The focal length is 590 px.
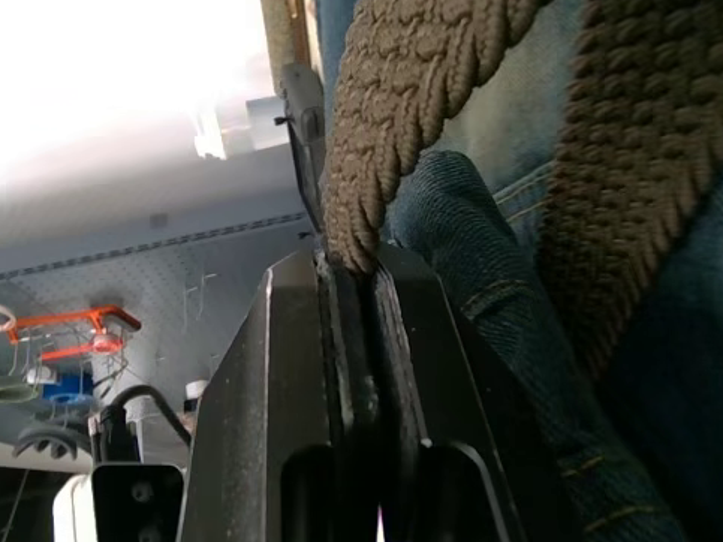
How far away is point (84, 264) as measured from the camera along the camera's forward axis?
876 millimetres

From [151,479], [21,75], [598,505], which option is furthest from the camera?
[21,75]

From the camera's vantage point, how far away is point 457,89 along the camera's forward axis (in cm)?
6.6

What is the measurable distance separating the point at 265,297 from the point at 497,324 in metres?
0.05

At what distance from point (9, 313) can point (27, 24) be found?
0.47m

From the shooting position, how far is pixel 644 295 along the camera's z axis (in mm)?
104

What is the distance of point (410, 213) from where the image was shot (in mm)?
125

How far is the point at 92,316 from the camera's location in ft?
3.18

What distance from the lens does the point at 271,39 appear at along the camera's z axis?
0.62m

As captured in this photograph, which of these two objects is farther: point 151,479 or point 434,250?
point 151,479

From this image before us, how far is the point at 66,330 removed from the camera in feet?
3.25

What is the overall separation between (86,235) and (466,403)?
94.9cm

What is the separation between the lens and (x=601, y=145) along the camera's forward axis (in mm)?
103

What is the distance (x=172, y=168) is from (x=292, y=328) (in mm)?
909

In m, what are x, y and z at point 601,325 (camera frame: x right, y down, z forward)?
(0.044, 0.010, 0.112)

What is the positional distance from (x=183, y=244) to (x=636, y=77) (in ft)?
2.85

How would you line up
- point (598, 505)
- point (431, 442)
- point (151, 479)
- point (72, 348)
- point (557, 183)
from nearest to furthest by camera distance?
1. point (431, 442)
2. point (598, 505)
3. point (557, 183)
4. point (151, 479)
5. point (72, 348)

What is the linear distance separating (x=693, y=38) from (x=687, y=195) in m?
0.02

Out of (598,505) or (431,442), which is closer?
(431,442)

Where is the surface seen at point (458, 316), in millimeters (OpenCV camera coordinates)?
(12, 5, 72)

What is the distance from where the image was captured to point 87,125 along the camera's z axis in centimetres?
80.3

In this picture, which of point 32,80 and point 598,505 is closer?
point 598,505

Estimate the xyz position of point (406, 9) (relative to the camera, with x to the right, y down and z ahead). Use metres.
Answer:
(0.005, -0.031, 0.069)
